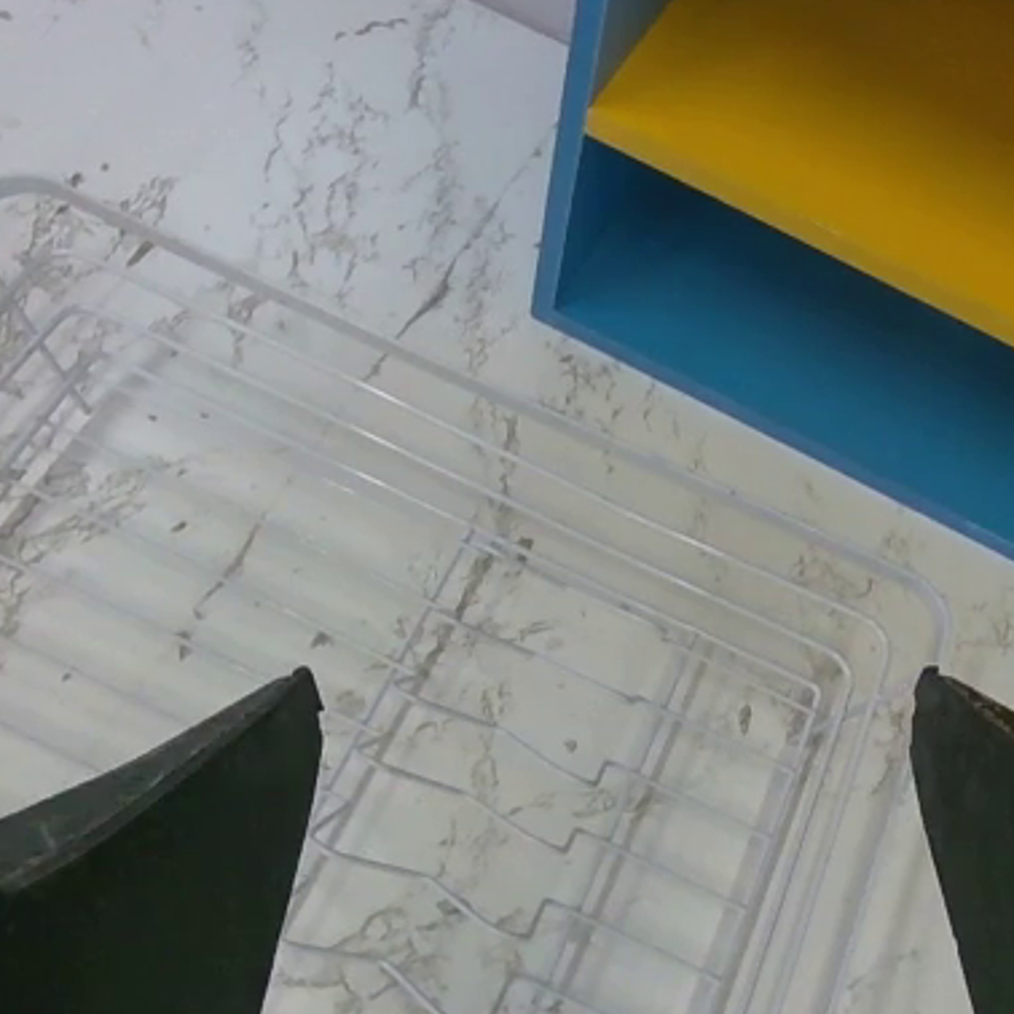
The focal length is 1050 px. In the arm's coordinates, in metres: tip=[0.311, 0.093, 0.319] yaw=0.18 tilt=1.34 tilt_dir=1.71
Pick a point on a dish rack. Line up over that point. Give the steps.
Dish rack: at (127, 486)
Spot straight below the gripper: (490, 955)
Error right in the image ≈ -0.174 m
Error up in the image ≈ 0.197 m
Image right, in the arm's axes = (cos(yaw), sin(yaw)) = (cos(0.18), sin(0.18)) = (0.984, 0.179)
Image up, in the arm's axes = (-sin(yaw), cos(yaw)) = (-0.179, 0.984)
Move = error right × image right + error up × image up = -0.174 × (0.984, 0.179) + 0.197 × (-0.179, 0.984) = (-0.206, 0.163) m
New position = tip + move = (0.311, 0.093) + (-0.206, 0.163) = (0.105, 0.256) m
Distance to move = √((-0.206)² + 0.163²) = 0.263 m
Lined up already (within 0.02 m)? 0.263 ≥ 0.02, so no
